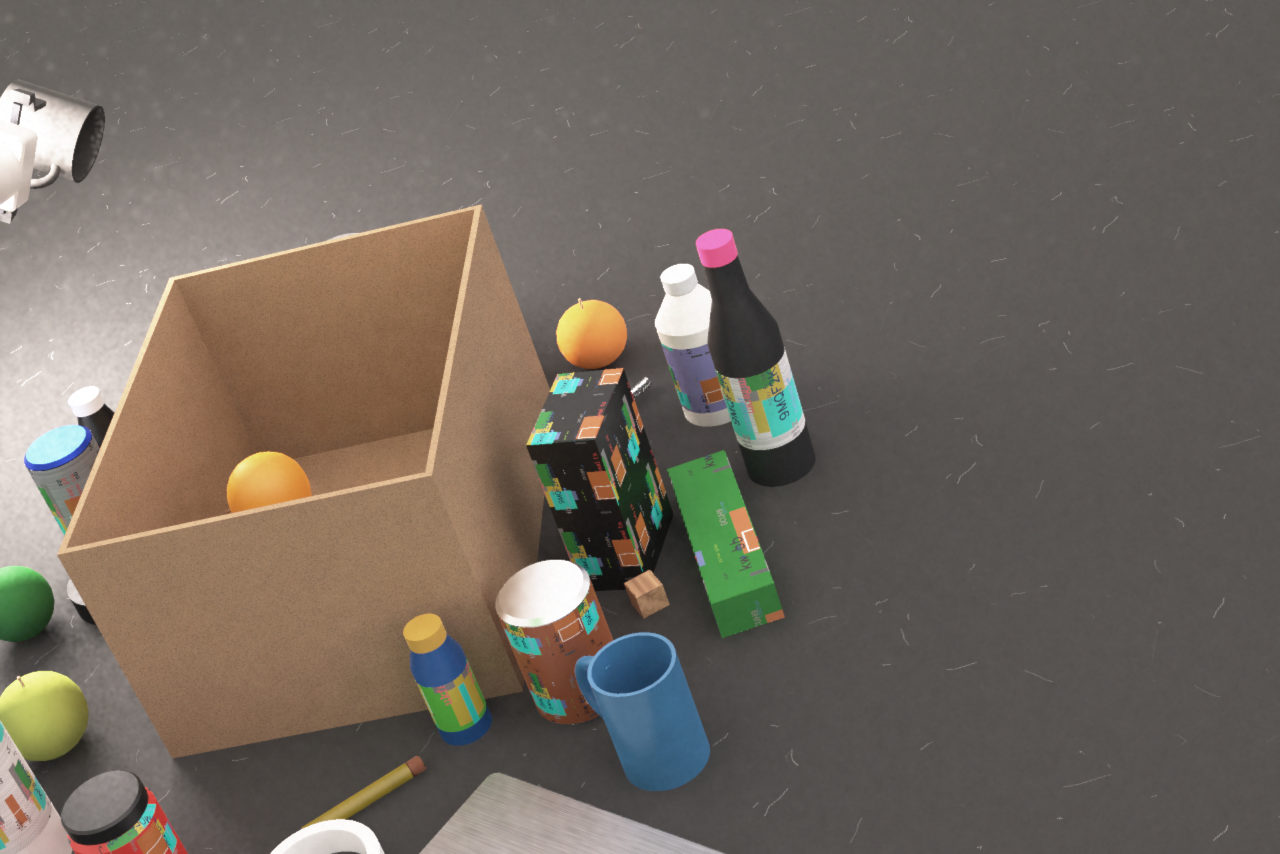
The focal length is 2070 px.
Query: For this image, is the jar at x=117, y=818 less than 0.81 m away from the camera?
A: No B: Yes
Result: A
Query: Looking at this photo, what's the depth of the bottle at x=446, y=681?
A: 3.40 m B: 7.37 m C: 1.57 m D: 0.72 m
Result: C
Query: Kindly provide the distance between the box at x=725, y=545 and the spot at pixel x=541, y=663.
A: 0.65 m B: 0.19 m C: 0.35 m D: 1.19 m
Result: B
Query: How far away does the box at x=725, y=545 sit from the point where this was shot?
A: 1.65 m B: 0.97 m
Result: A
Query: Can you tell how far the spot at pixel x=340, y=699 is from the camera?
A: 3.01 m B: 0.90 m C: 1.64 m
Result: C
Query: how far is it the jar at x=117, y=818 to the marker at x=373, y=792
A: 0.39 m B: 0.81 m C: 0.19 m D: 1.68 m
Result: C
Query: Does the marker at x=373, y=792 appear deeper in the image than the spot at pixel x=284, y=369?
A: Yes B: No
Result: B
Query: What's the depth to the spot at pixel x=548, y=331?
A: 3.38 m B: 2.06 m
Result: B
